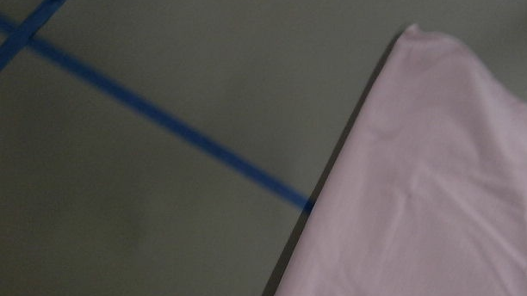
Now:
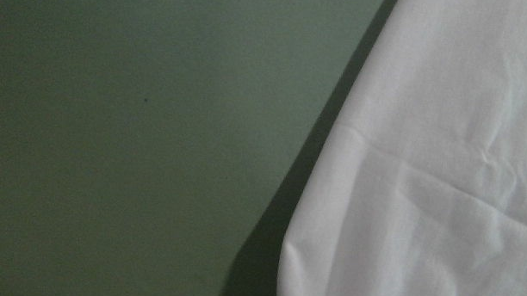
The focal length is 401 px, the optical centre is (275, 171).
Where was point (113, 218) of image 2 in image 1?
out of view
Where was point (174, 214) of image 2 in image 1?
out of view
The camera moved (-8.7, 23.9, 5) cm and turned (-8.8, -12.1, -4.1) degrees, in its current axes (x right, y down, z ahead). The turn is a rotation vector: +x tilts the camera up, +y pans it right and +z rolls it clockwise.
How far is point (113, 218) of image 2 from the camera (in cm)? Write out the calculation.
In image 1: out of view, so can't triangulate
Depth by eye ≈ 17.3 cm
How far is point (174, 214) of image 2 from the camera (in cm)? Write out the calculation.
In image 1: out of view, so can't triangulate
Depth by eye ≈ 17.6 cm
